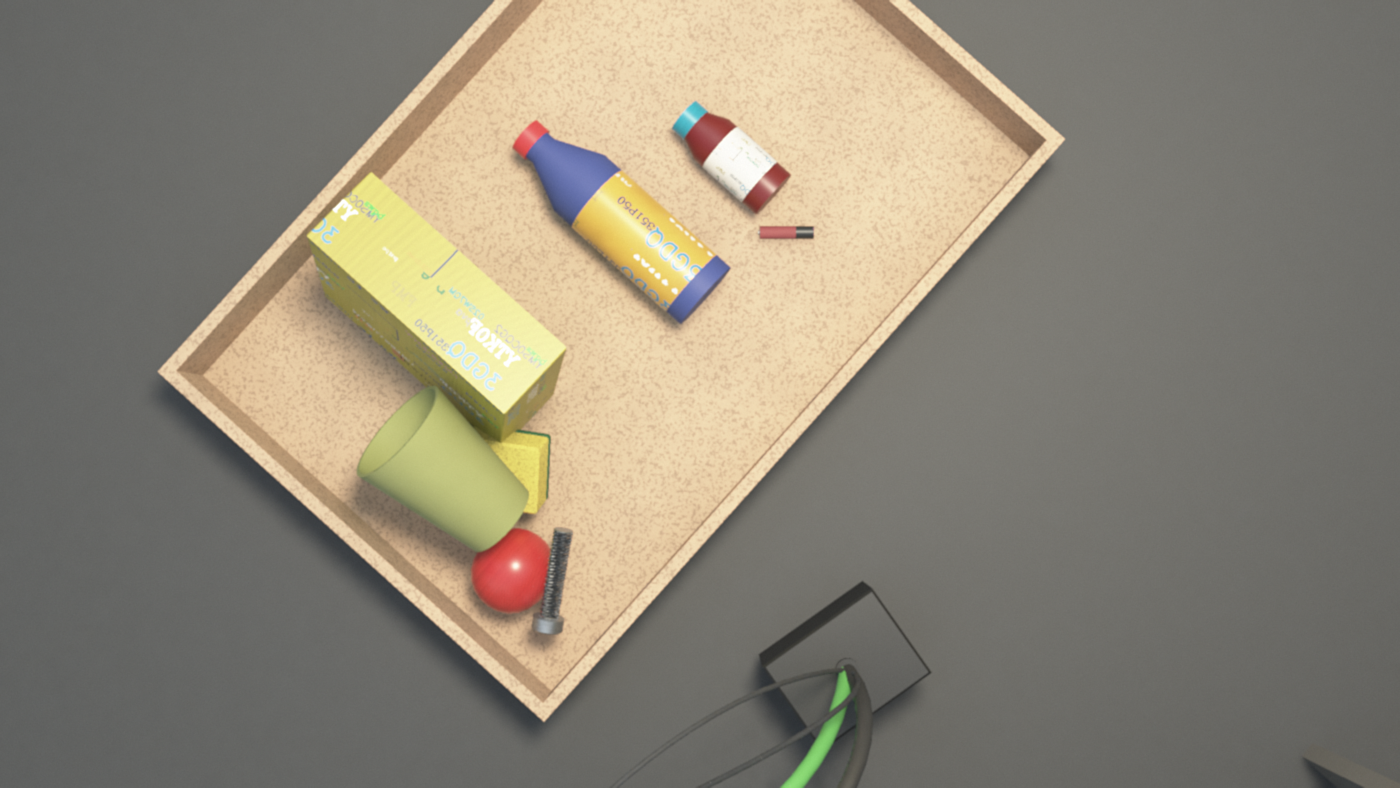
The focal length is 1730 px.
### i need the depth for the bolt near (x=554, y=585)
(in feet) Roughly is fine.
Close to 4 feet.

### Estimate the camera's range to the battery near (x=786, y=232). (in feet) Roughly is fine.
The camera is 5 feet from the battery near (x=786, y=232).

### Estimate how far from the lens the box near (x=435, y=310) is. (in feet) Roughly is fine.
That's 4 feet.

